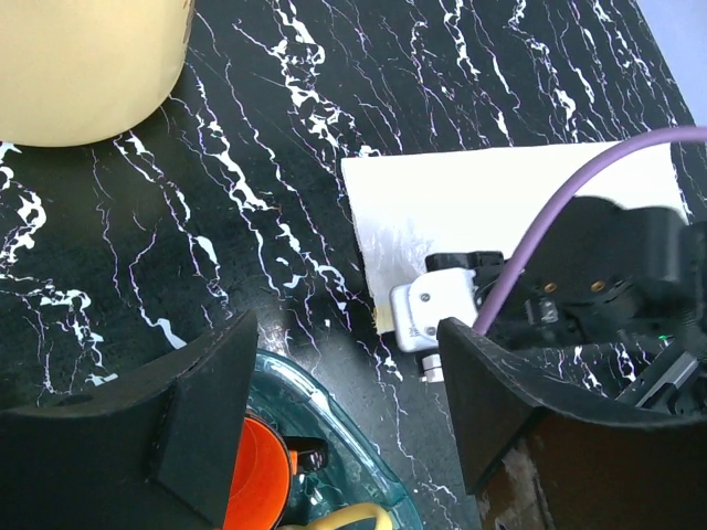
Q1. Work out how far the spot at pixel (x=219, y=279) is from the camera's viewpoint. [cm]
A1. 35.8 cm, roughly.

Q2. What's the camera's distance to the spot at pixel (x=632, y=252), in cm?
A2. It's roughly 19.2 cm from the lens.

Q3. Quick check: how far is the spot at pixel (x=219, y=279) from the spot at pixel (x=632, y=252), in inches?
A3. It comes to 11.4 in.

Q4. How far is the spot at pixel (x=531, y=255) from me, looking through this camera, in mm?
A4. That's 227 mm.

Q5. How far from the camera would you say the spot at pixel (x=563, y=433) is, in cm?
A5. The spot at pixel (x=563, y=433) sits about 6.1 cm away.

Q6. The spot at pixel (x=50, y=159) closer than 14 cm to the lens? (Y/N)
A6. N

